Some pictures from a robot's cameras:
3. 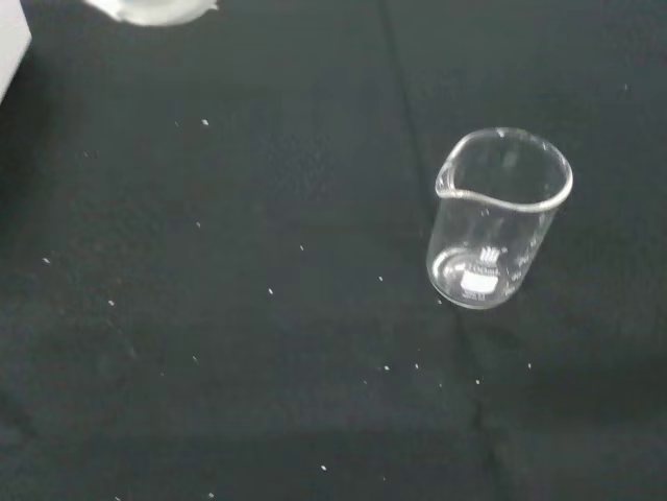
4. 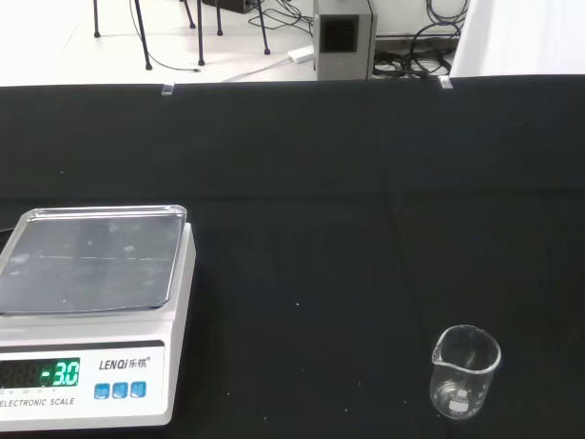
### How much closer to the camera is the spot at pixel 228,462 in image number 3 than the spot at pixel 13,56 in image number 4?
221.0 cm

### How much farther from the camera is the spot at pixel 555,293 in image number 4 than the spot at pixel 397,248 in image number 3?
31.9 cm

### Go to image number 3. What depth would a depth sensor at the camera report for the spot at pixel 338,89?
~43.5 cm

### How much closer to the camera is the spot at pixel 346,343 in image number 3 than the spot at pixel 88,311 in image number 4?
26.2 cm

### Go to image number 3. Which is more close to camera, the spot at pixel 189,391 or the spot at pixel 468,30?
the spot at pixel 189,391

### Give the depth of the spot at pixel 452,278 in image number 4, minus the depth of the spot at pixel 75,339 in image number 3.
38.7 cm

